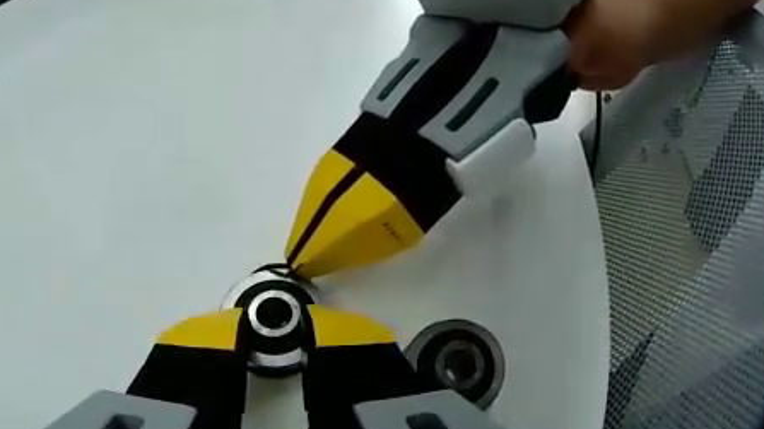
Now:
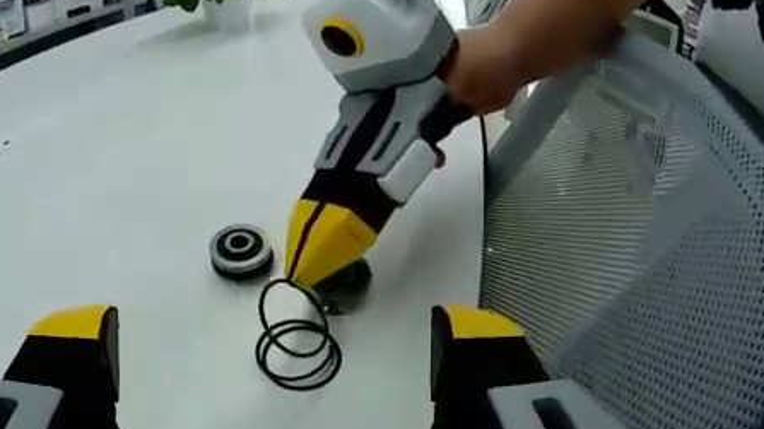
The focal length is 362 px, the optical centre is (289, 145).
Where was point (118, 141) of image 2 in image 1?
[85, 101]
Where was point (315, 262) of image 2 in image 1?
moved
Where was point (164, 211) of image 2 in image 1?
[144, 225]
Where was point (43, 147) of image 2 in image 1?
out of view
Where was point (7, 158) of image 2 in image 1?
out of view
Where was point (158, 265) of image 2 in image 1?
[137, 336]
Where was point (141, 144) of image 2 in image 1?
[113, 106]
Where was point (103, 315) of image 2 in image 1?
on the gripper
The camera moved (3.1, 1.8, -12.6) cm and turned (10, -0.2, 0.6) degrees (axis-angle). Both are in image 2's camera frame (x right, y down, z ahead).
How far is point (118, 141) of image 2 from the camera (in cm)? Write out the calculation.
Same point in image 1: (85, 101)
Lens distortion: too large to triangulate
Depth by eye: about 40.8 cm
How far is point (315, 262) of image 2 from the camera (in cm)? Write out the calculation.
Same point in image 1: it moved, so can't triangulate
Depth by eye: about 17.7 cm
